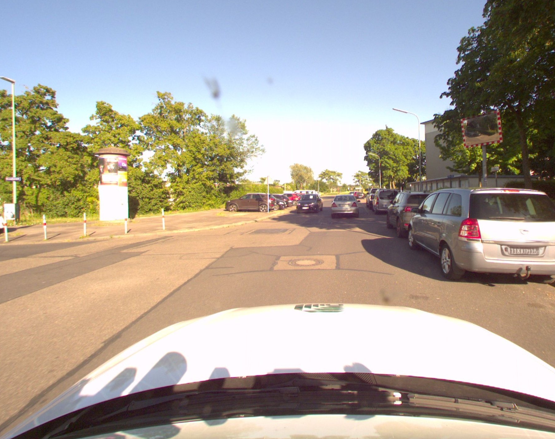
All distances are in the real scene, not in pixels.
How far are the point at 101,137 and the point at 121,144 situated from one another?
1402 mm

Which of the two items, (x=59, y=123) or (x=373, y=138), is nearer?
(x=59, y=123)

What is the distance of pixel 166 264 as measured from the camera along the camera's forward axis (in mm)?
7415

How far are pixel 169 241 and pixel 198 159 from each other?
17061 mm

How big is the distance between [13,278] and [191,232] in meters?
6.97

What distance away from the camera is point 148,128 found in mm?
26730

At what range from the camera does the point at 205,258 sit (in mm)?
7873

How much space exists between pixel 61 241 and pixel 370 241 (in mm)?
11582

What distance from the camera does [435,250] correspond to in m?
5.74

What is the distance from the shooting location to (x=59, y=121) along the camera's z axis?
22.6m

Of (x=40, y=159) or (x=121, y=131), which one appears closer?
(x=40, y=159)

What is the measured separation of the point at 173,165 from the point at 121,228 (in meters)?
10.1

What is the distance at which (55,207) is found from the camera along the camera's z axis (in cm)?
2252

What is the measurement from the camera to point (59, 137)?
22559 millimetres

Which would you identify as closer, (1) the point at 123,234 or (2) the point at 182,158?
(1) the point at 123,234

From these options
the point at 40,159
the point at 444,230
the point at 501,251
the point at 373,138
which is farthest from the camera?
the point at 373,138

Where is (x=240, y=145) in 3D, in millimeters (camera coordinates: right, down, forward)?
(-3828, -7973, 32593)

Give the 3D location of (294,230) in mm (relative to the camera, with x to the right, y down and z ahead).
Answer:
(794, 435, 12618)

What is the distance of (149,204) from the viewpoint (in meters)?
24.4

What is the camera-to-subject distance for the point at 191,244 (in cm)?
1021

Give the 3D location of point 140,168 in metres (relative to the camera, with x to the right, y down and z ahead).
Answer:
(-11.08, -4.26, 26.07)

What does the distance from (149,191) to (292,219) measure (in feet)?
40.6

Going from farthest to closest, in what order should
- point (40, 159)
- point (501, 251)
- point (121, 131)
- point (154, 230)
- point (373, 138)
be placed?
point (373, 138) > point (121, 131) > point (40, 159) > point (154, 230) > point (501, 251)
